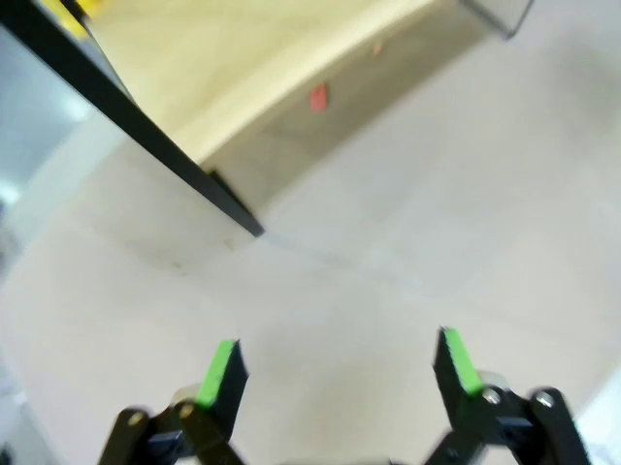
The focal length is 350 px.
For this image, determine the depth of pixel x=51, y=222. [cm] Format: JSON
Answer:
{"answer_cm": 35.6}
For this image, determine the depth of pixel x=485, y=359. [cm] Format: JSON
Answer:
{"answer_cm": 30.9}
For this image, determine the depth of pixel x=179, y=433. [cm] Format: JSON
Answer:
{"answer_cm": 8.5}
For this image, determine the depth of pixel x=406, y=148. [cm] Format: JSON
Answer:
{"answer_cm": 34.1}
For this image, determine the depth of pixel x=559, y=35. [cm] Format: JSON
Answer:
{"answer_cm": 35.2}
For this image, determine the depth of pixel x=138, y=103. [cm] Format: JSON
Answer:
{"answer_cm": 18.8}
